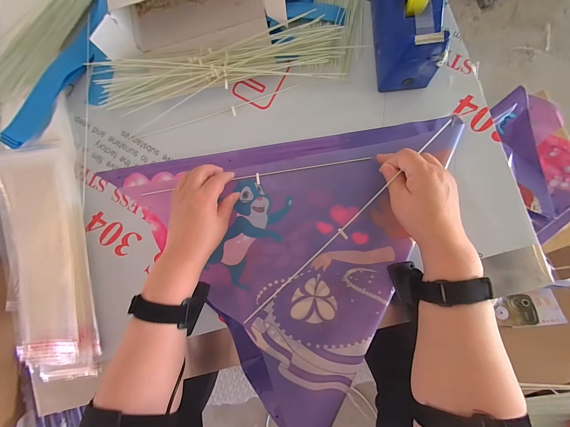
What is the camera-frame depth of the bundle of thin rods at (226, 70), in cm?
40.5
